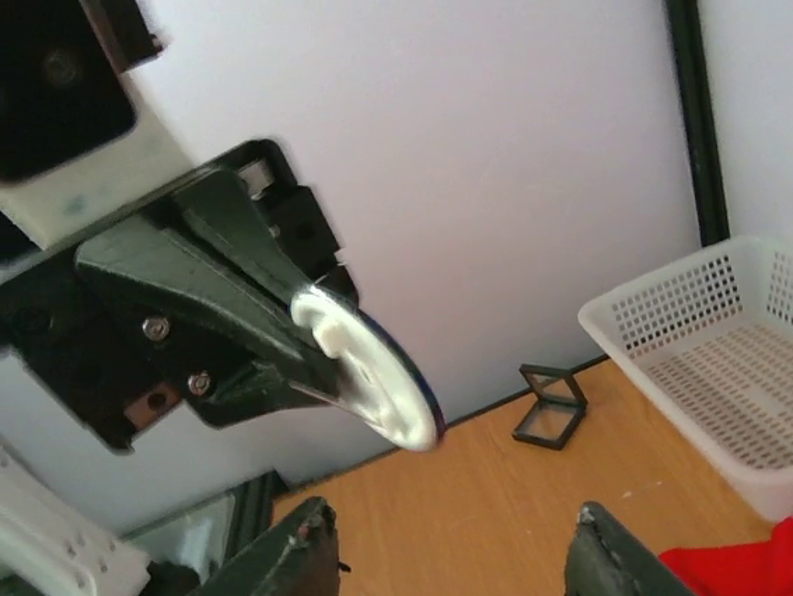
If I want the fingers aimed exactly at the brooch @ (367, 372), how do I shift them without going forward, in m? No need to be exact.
Left 0.02 metres, then up 0.02 metres.
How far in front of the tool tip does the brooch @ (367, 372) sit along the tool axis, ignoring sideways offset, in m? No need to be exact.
0.02 metres.
